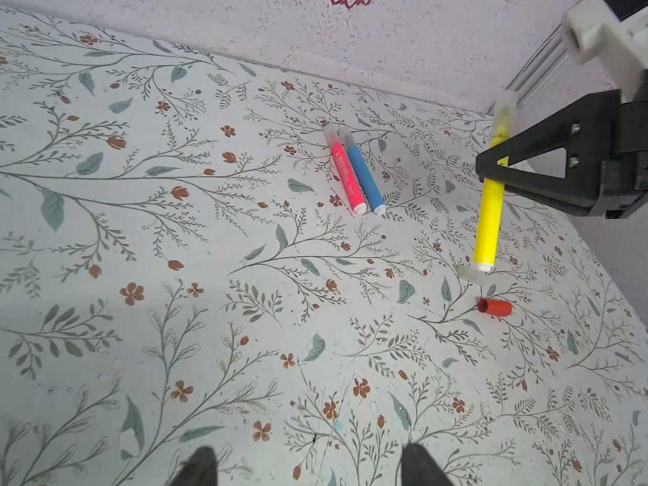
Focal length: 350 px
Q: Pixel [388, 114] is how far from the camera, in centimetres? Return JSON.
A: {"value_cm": 58.4}
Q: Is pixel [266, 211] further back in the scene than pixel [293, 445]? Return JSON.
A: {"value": true}
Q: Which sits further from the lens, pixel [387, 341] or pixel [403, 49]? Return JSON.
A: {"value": "pixel [403, 49]"}
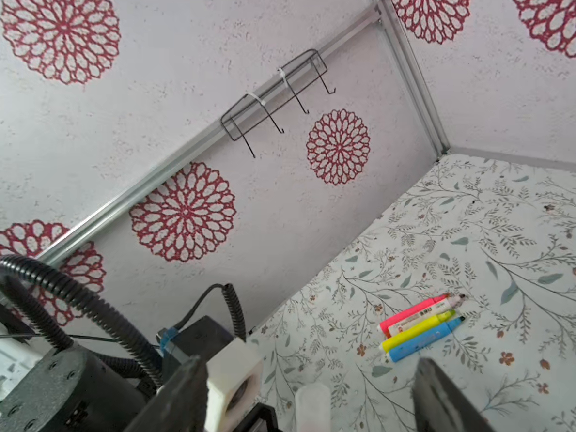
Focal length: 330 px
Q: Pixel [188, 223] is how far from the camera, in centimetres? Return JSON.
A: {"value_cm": 70.9}
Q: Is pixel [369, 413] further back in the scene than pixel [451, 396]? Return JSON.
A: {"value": true}
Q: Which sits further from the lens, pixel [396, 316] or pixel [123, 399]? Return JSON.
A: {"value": "pixel [396, 316]"}
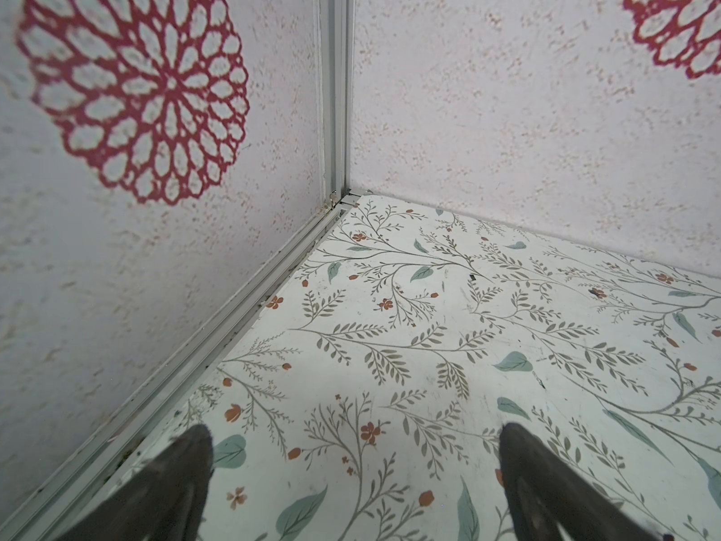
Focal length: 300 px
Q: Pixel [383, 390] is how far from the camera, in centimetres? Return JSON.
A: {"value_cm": 23.4}
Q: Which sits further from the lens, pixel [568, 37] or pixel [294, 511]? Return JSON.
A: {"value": "pixel [568, 37]"}
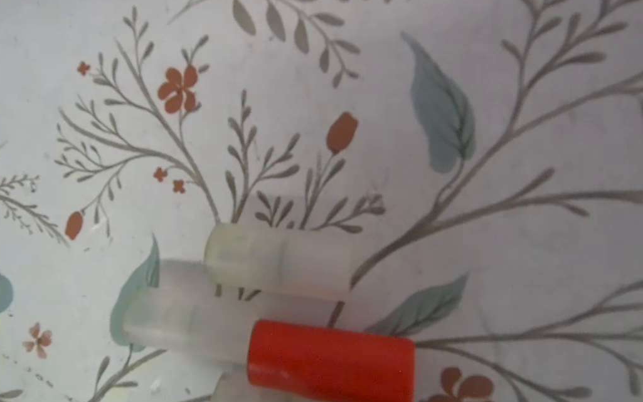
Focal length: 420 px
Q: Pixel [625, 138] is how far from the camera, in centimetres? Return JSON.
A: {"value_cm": 10.4}
